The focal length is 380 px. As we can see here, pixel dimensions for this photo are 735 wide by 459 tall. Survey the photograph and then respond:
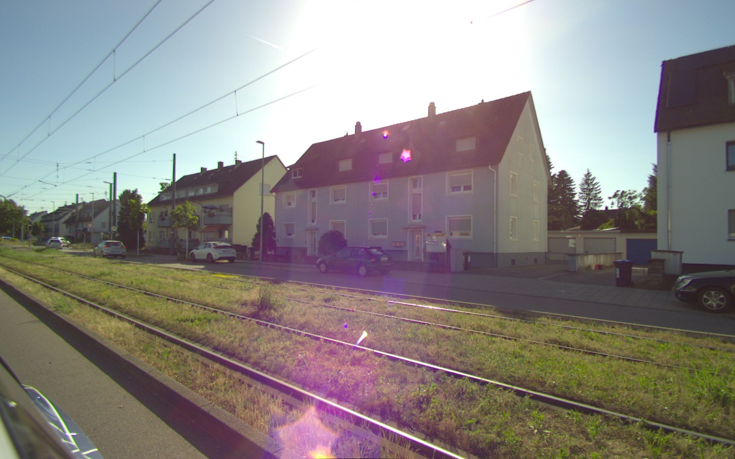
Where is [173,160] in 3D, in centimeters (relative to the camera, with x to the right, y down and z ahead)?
(-1892, -660, 3832)

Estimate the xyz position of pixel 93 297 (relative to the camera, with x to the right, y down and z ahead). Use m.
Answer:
(-6.45, 1.61, 9.21)

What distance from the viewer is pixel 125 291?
33.4 ft

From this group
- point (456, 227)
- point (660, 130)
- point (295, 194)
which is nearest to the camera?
point (660, 130)

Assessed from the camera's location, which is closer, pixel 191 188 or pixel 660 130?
pixel 660 130

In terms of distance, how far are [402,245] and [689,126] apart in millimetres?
16306

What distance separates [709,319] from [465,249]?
15.8 metres

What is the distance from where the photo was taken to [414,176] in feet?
87.2

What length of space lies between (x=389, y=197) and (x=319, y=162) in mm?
11317

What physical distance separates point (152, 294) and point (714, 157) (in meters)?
22.0

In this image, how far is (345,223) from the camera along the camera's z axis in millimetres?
30889

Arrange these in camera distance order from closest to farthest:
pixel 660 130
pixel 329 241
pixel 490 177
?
pixel 660 130 → pixel 490 177 → pixel 329 241

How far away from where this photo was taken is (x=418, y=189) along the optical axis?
26691 millimetres

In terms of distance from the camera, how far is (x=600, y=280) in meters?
15.4

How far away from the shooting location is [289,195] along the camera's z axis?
3635 cm

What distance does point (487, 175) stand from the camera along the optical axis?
75.6 feet

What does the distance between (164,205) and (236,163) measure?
12198 mm

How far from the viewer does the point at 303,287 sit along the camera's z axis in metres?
11.7

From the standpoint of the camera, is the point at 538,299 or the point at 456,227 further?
the point at 456,227

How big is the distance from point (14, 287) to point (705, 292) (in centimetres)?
1806

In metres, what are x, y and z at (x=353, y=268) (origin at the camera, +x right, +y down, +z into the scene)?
(-0.35, 1.76, 17.17)

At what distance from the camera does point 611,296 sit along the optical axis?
11470mm

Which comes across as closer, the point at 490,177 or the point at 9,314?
the point at 9,314
